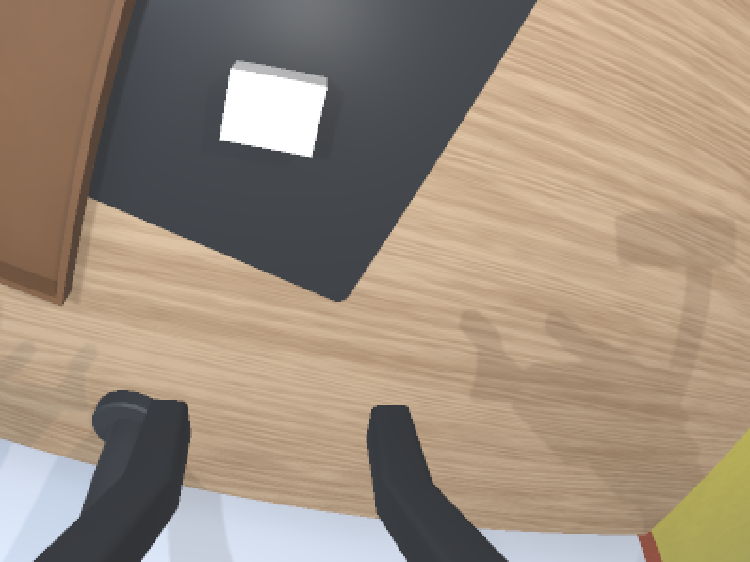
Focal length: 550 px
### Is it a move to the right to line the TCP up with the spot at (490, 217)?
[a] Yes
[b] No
[a] Yes

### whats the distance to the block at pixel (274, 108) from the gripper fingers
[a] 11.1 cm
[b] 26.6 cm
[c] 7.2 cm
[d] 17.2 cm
[b] 26.6 cm

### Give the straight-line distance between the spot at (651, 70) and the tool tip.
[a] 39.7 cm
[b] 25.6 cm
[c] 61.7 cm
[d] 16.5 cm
[a] 39.7 cm

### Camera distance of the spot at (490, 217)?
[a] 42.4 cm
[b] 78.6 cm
[a] 42.4 cm

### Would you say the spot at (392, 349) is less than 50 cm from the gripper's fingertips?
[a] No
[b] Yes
[b] Yes

